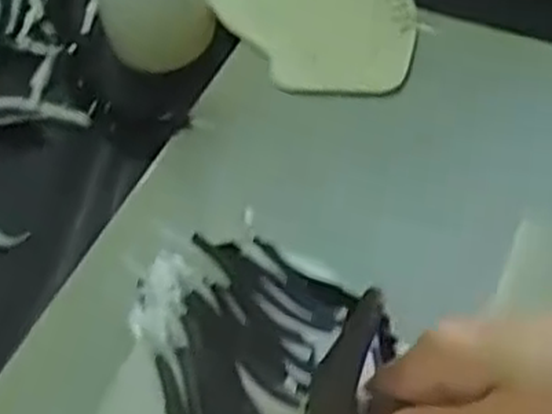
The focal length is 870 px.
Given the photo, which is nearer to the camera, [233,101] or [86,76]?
[233,101]

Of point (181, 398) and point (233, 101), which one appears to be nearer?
point (181, 398)

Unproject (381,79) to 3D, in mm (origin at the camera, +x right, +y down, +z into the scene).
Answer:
(59, -71, 479)

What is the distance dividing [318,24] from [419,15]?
0.061m

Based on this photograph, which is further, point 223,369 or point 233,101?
point 233,101

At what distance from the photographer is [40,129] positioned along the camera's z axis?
52.6 centimetres

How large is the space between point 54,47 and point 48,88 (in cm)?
3.3

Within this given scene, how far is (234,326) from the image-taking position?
37.0 centimetres

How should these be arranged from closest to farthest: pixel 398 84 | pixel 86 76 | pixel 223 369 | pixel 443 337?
1. pixel 443 337
2. pixel 223 369
3. pixel 398 84
4. pixel 86 76

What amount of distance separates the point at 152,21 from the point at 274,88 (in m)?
0.089

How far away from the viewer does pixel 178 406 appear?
0.346m

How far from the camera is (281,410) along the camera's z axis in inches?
14.13

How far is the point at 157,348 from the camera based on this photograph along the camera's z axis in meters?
0.351

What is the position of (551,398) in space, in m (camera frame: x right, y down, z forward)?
(0.097, 0.068, 0.306)

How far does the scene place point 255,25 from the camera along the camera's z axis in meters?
0.525

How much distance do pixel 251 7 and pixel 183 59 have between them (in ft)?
0.174

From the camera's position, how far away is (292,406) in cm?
36.0

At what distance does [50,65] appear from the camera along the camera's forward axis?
1.785ft

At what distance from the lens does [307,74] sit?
500mm

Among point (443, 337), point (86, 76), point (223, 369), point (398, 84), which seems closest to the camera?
point (443, 337)

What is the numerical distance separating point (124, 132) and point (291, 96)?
0.340 feet

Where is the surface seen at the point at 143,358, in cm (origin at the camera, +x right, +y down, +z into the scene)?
(-5.2, 6.0, 35.4)

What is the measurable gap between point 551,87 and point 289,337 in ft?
0.709
